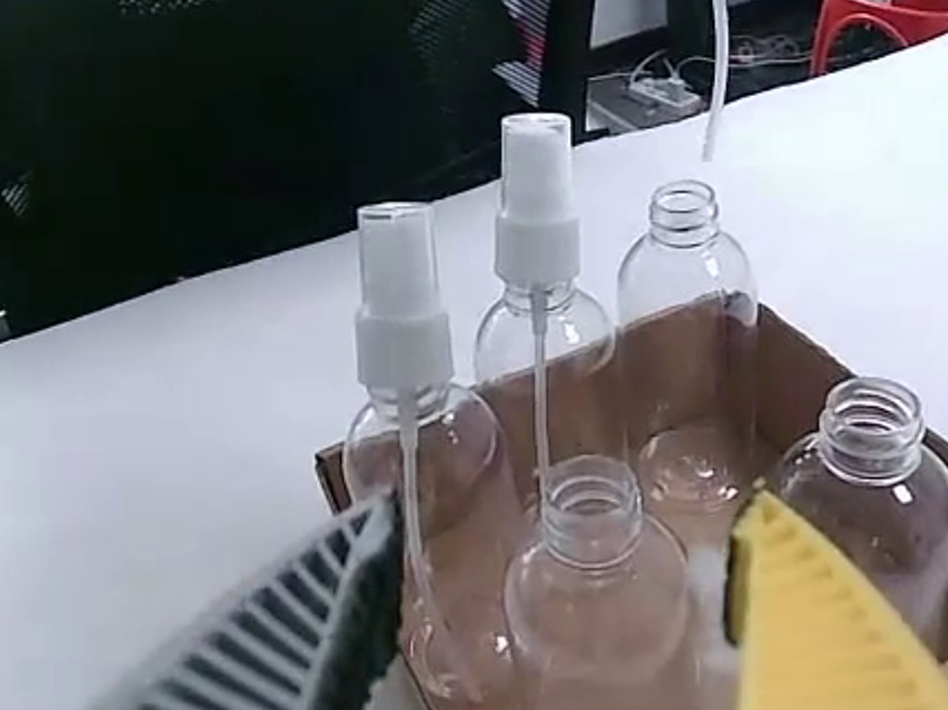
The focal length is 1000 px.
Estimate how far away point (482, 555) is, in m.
0.26
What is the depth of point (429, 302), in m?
0.23
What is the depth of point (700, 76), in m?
2.54
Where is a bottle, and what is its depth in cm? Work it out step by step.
Pixel: (600, 615)
Edge pixels: (515, 661), (695, 633)
Size in pixels = √((695 − 515)² + (661 − 633)²) = 182 px
True size ≈ 3.7 cm
Depth = focal length × true size / size in pixels = 1000 × 3.7 / 182 = 20.3 cm
